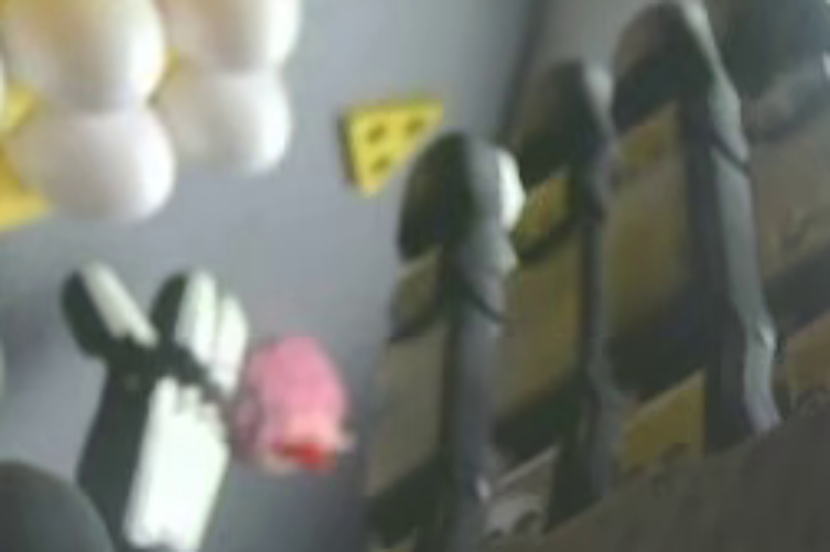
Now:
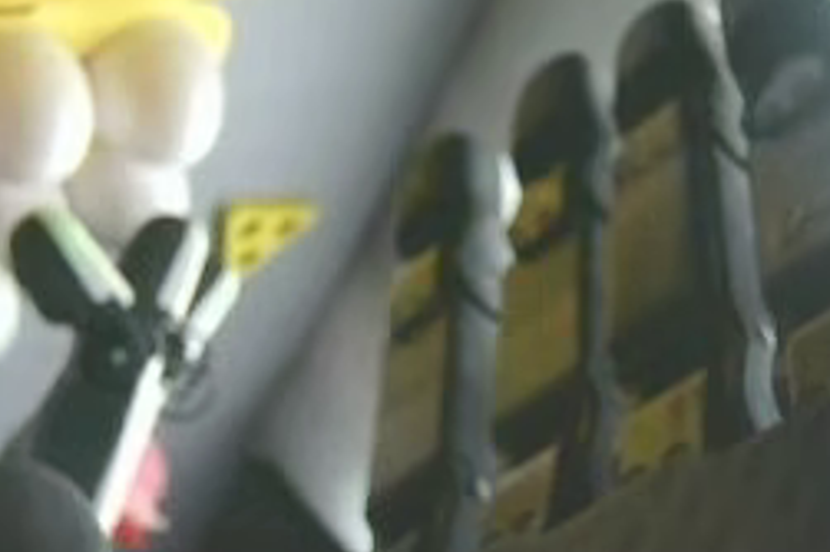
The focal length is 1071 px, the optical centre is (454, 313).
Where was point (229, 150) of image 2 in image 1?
[327, 49]
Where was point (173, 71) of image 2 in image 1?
out of view
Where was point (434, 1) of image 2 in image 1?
out of view
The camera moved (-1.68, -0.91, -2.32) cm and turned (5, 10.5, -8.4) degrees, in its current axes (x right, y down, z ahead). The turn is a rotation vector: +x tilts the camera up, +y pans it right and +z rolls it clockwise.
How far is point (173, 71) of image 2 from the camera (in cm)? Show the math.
Same point in image 1: out of view, so can't triangulate
Depth by eye ≈ 28.4 cm
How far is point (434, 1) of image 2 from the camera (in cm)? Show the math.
Same point in image 1: out of view, so can't triangulate
Depth by eye ≈ 41.3 cm
